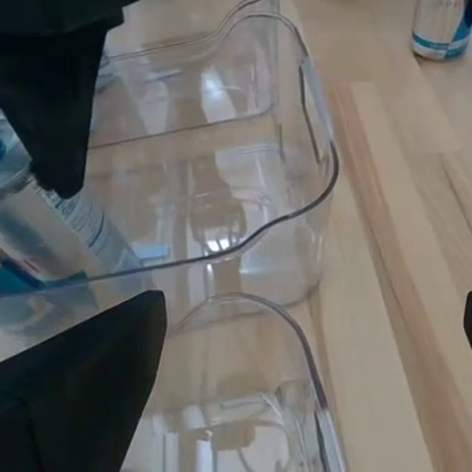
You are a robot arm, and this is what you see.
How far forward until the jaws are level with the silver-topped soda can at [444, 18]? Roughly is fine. 30 centimetres
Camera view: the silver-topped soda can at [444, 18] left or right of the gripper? right
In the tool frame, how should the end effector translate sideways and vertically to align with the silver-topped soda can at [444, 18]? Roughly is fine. 12 centimetres to the right; 10 centimetres up
